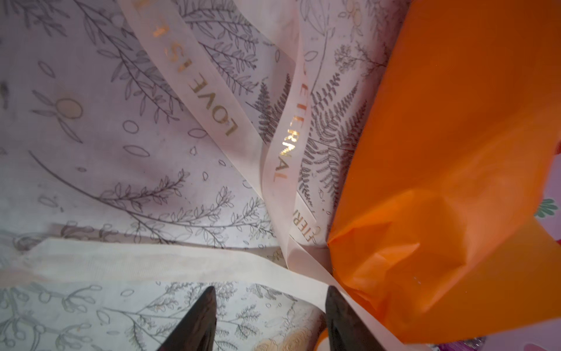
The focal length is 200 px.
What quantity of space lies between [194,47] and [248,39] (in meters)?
0.03

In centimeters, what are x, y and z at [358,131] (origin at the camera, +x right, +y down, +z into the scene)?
(7.8, -4.4, 17.7)

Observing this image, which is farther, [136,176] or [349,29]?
[349,29]

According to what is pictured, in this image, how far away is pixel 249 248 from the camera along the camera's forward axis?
0.498ft

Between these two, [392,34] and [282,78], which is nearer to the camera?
[282,78]

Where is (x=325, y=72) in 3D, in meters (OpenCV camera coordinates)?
(0.039, -0.076, 0.143)

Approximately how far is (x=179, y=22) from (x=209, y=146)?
58 mm

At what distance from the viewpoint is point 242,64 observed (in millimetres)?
115

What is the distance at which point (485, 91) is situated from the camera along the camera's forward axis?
101 mm

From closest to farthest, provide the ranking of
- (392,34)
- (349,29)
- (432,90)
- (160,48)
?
(160,48)
(432,90)
(349,29)
(392,34)

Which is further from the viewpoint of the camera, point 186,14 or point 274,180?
point 274,180

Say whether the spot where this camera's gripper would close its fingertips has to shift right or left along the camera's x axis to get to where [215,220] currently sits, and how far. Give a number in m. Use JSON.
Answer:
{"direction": "left", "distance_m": 0.038}

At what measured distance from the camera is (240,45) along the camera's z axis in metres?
0.11

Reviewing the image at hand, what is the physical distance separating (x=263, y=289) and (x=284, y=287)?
0.060 ft

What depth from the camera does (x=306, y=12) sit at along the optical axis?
0.12 meters

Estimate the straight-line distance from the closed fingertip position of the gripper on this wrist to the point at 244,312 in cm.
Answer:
9.2

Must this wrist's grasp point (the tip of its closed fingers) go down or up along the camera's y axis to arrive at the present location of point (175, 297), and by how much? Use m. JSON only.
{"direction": "down", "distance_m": 0.021}

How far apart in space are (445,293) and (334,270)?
8.1 centimetres

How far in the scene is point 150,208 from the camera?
112mm

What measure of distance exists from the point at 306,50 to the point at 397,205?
117 millimetres

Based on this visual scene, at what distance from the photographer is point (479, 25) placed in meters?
0.10

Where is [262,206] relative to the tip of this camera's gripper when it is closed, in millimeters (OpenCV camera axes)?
(-7, -35, 54)

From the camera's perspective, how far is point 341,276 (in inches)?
6.85

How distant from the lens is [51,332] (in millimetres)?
104

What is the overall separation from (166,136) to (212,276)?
9.5 centimetres

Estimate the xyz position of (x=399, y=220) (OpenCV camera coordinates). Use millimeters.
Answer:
(91, 24, 139)

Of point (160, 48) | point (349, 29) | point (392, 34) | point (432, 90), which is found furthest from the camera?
point (392, 34)
